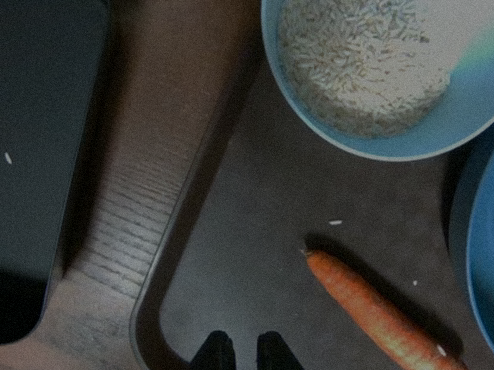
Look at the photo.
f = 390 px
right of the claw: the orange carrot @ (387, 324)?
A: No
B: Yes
B: Yes
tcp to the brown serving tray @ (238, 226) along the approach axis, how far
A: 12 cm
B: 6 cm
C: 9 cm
A: 12 cm
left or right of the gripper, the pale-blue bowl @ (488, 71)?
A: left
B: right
B: right
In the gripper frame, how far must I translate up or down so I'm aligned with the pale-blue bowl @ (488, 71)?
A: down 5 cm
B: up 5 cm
B: up 5 cm
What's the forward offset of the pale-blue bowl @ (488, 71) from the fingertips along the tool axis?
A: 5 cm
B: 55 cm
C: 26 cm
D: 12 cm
D: 12 cm
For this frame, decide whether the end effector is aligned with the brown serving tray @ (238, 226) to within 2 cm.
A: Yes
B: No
B: No
